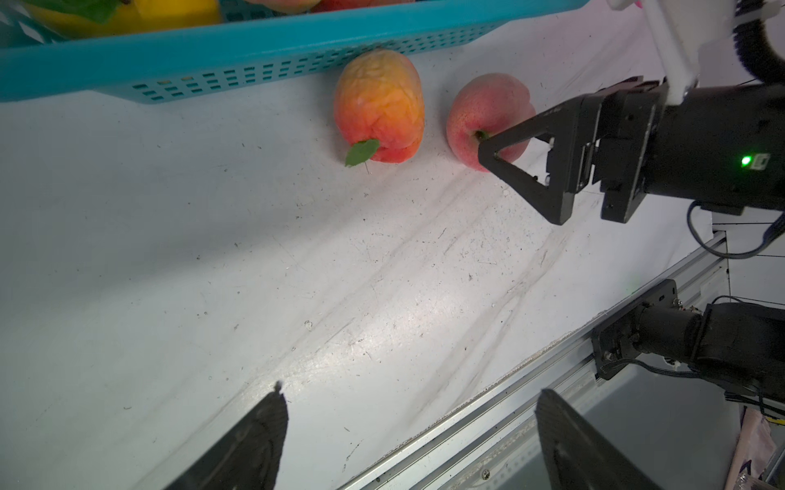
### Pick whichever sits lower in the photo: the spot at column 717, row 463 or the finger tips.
In the photo, the spot at column 717, row 463 appears lower than the finger tips.

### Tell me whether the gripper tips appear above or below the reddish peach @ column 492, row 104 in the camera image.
The gripper tips appear below the reddish peach @ column 492, row 104 in the camera image.

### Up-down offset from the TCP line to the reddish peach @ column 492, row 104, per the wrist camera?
Looks like 8.3 centimetres up.

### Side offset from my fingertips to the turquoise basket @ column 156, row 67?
Close to 8.8 centimetres to the left.

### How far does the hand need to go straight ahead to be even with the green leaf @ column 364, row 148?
That'd be 14.4 centimetres.

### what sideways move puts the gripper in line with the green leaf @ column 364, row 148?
Best guess: 2.8 centimetres to the left.

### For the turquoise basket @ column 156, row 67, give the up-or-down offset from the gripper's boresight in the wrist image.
Jog 9.7 centimetres up.

